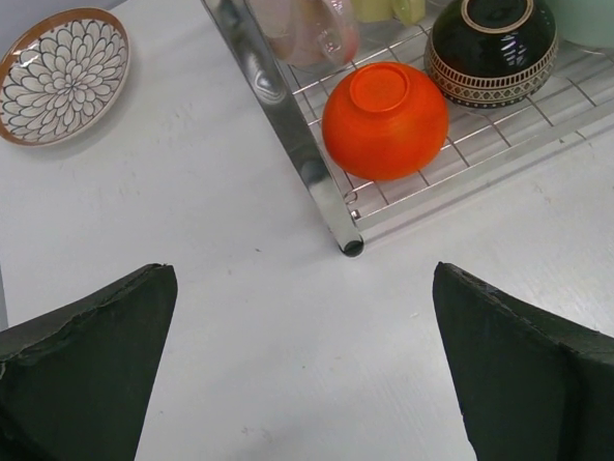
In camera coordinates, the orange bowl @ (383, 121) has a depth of 353 millimetres.
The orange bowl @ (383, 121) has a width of 107 millimetres.
